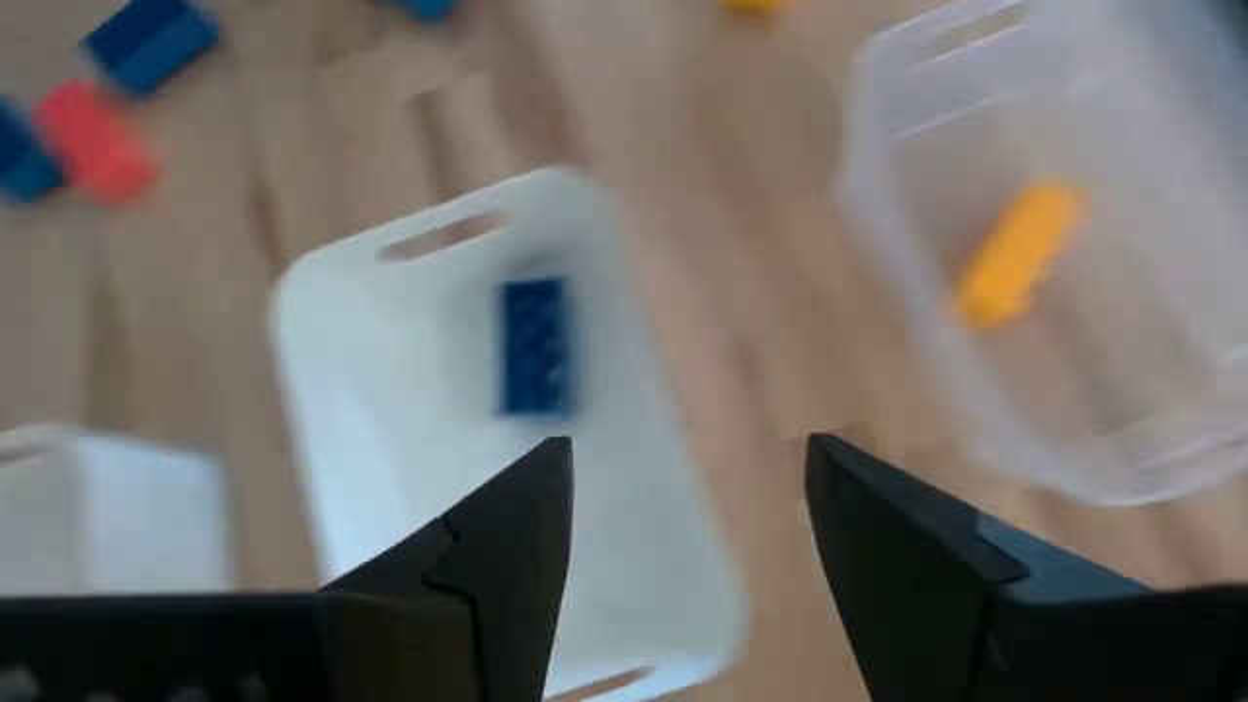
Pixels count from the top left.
Query: To get to the blue block @ <535, 303>, must the red block @ <110, 168> move right or left in the picture?
(A) left
(B) right
Result: B
Query: Keeping the yellow block @ <1028, 236> where it is, which way must the red block @ <110, 168> be moved to reach it, right or left?
(A) right
(B) left
Result: A
Query: Based on the image, is the blue block @ <535, 303> less than 40 mm across?
(A) No
(B) Yes
Result: B
Query: For grasp planning: is the width of the yellow block @ <1028, 236> less than 60 mm?
(A) No
(B) Yes
Result: B
